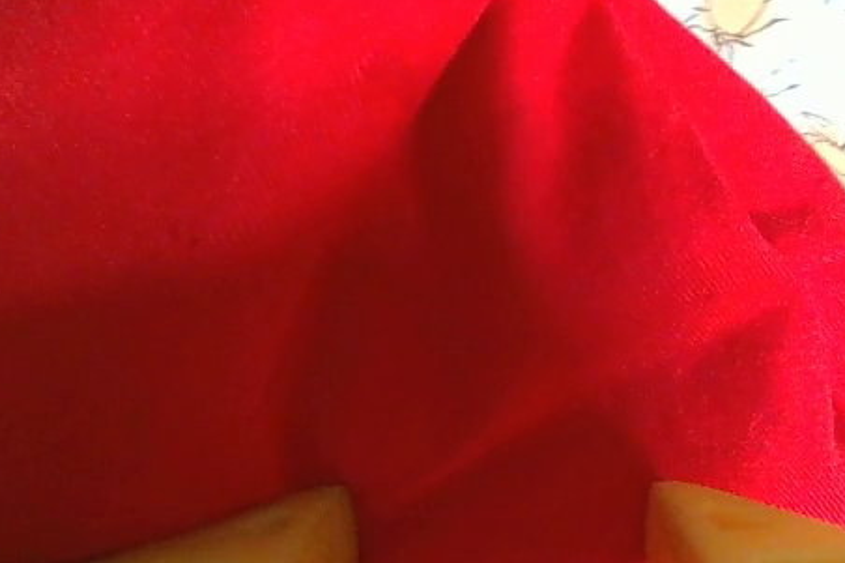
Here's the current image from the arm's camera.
How far forward must the end effector still travel before its fingertips draw even with the red cloth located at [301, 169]? Give it in m. Number only.
0.008
In the wrist camera, up or down from the end effector centerline, how far is the red cloth? Give it in m.
up 0.044
Before grasping the red cloth, does the gripper need to go left? Return a boolean.
true
